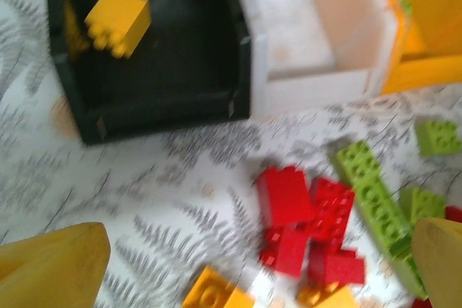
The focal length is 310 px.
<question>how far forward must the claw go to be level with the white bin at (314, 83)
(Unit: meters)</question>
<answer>Still 0.166 meters.</answer>
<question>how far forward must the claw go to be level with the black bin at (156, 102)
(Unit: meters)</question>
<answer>Still 0.124 meters.</answer>
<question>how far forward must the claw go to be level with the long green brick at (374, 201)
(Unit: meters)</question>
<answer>Still 0.136 meters.</answer>
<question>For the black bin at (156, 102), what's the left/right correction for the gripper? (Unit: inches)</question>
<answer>Looks like 2.7 inches left.</answer>
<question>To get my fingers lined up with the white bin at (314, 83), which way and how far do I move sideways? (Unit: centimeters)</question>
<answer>Approximately 4.6 centimeters right.</answer>
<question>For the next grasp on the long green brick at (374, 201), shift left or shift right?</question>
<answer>Going by the photo, right.</answer>
